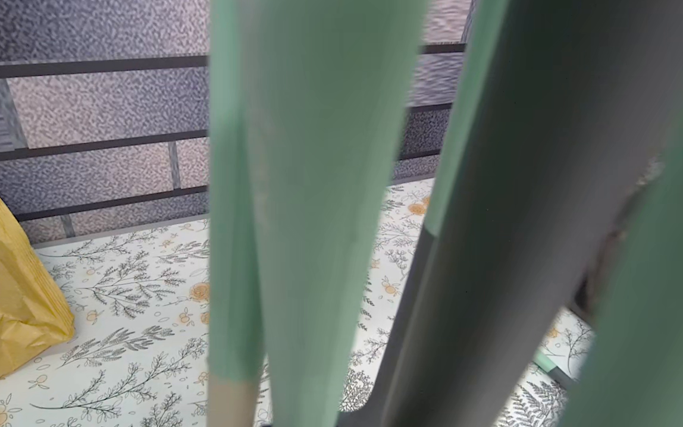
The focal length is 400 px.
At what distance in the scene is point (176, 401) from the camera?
0.35 meters

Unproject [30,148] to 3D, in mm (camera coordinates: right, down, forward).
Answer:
(-376, -74, 438)

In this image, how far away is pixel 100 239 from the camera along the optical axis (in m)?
0.49

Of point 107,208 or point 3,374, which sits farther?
point 107,208

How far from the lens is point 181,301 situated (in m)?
0.44

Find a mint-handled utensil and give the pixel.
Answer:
[301,171]

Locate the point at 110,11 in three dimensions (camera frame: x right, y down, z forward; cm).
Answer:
(-25.5, -20.8, 41.1)

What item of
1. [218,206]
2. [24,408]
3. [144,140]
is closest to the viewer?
[218,206]

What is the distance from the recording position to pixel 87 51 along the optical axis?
0.42 meters

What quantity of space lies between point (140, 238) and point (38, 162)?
0.486 ft

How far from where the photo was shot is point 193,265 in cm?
48.4

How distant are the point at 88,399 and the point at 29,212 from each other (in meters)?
0.28

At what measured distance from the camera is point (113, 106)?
0.46m

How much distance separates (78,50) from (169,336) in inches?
12.36

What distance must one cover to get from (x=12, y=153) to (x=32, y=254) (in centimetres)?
12.9

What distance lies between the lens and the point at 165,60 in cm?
46.5

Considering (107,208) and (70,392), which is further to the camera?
(107,208)

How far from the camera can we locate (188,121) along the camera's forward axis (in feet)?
1.70
